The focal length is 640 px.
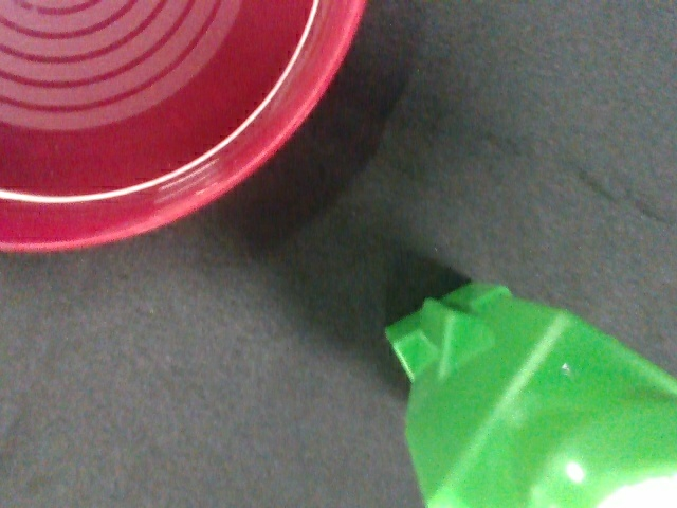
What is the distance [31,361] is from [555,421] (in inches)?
6.59

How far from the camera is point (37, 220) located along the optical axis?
0.18m

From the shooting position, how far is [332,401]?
0.627 ft

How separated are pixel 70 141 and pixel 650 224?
171 millimetres

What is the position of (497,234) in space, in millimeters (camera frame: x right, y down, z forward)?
(46, -6, 190)

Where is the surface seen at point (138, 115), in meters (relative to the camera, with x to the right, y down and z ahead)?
(-0.059, -0.041, 0.190)

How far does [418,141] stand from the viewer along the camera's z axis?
0.19 metres

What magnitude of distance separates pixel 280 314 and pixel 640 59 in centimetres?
12.9

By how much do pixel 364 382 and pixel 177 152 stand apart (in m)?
0.09

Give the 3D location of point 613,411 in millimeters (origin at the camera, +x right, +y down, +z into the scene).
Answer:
(29, 17, 70)

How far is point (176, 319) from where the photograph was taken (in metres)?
0.19

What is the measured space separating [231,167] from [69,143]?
0.05 meters

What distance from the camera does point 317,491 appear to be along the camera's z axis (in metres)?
0.19

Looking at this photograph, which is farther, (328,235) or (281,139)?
(328,235)

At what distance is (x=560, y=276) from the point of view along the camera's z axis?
7.46 inches

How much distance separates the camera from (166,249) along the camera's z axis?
19.2 centimetres

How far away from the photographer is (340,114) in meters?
0.19

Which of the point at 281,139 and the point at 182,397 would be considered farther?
the point at 182,397

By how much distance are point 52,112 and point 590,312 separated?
0.552 feet

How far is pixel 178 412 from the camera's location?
19.2 cm
